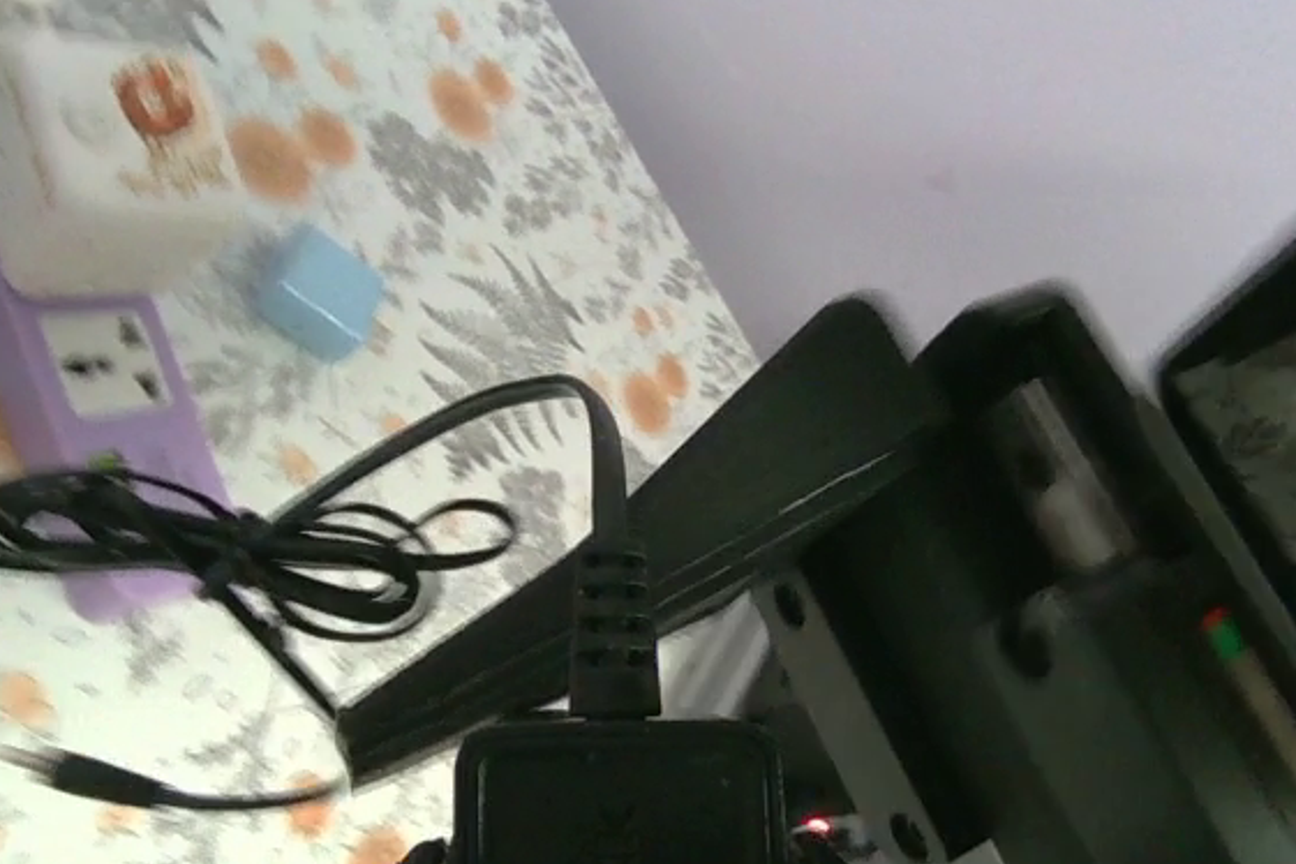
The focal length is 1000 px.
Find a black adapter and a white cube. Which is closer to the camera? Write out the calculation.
Black adapter: pixel (617, 851), depth ≈ 7.9 cm
White cube: pixel (100, 158), depth ≈ 27.5 cm
Depths: 7.9 < 27.5
Closer: black adapter
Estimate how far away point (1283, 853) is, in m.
0.103
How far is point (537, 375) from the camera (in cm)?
52.9
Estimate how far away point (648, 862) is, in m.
0.079
